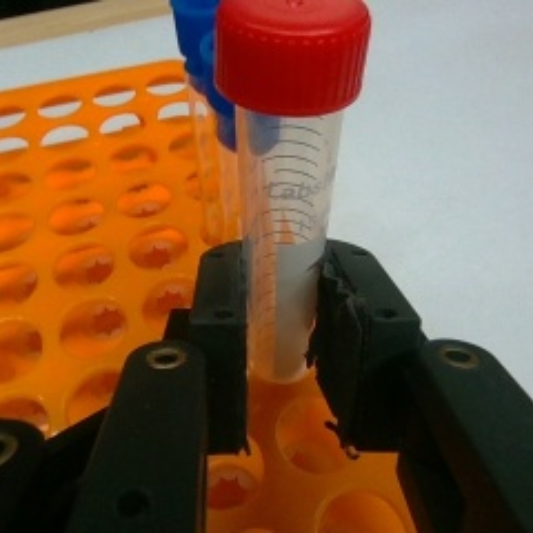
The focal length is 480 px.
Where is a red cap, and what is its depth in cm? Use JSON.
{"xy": [292, 43], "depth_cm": 5.8}
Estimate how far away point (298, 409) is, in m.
0.100
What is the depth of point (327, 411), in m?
0.103
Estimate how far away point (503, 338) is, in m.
0.178
